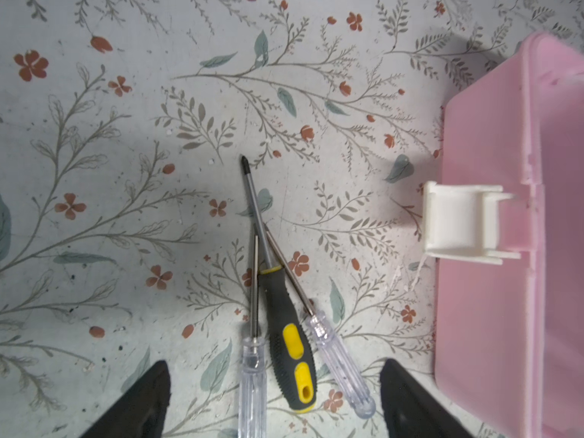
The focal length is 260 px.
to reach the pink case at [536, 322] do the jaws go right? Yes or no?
Yes
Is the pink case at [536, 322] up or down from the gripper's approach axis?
down
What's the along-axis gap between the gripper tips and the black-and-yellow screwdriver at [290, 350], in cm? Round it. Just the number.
5
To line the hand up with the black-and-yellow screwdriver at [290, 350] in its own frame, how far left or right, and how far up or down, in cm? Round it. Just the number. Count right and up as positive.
(1, -4)
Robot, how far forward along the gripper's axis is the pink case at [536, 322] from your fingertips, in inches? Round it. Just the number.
2
